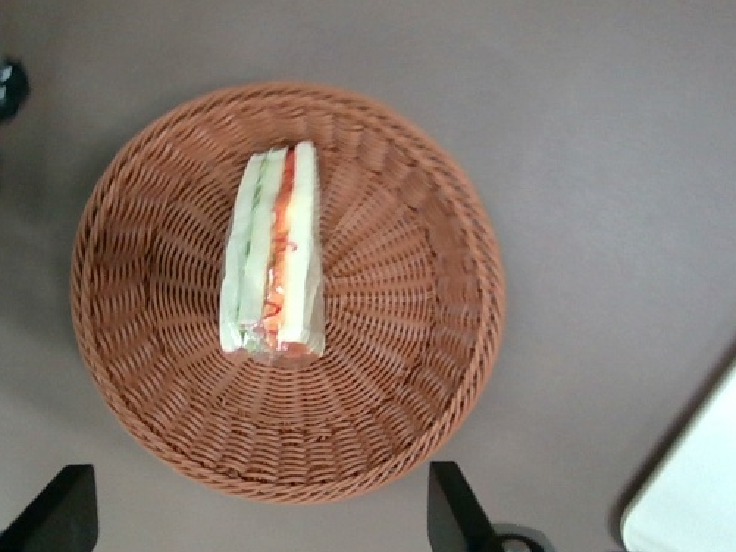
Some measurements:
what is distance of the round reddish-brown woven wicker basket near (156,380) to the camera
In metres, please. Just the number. 0.418
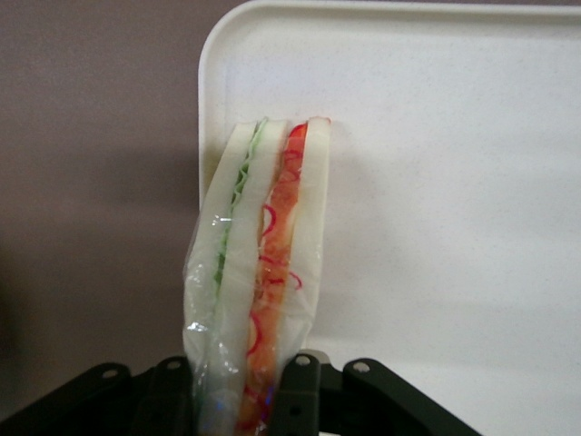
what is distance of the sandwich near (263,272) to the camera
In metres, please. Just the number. 0.139
